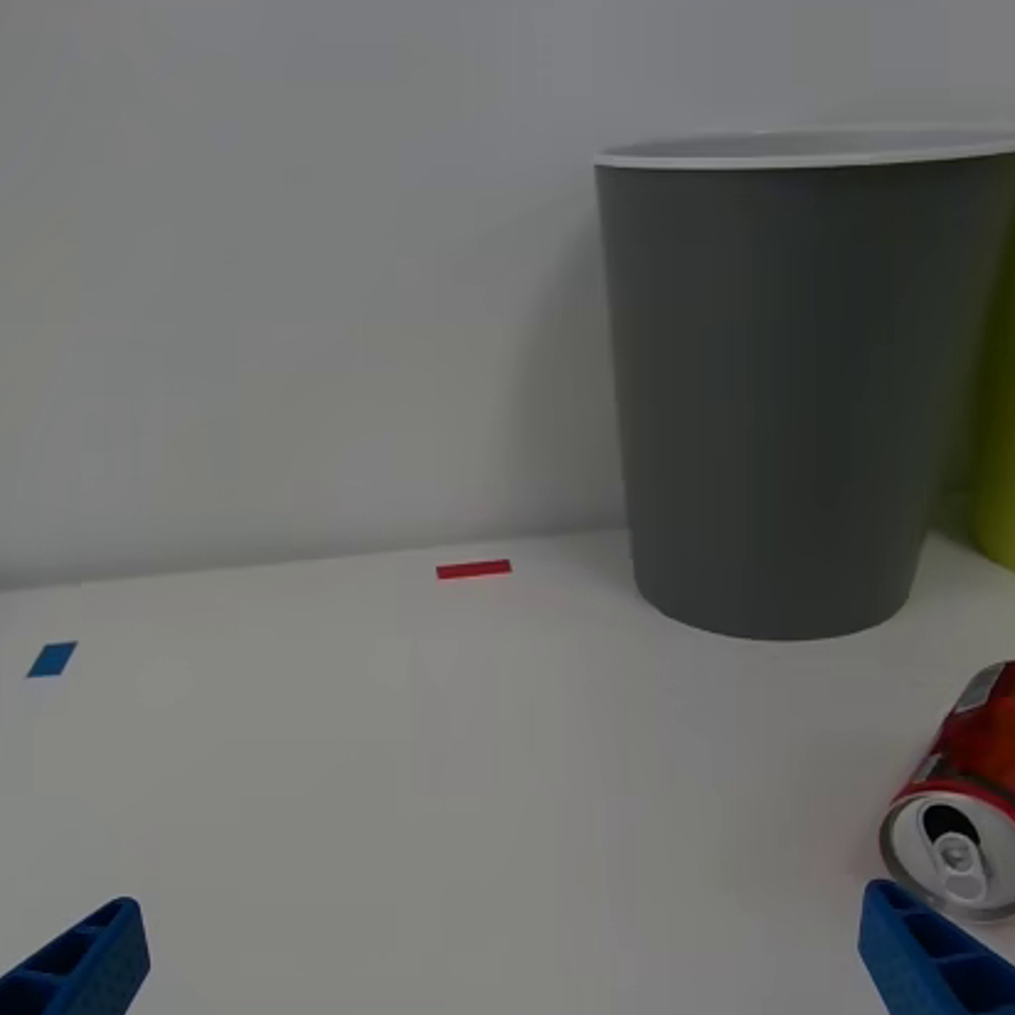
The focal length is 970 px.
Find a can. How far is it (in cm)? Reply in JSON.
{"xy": [1001, 782], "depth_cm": 32.3}
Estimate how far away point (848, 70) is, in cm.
53.1
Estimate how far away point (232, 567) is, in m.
0.64
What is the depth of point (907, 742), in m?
0.42
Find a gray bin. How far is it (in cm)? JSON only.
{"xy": [792, 368], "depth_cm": 42.2}
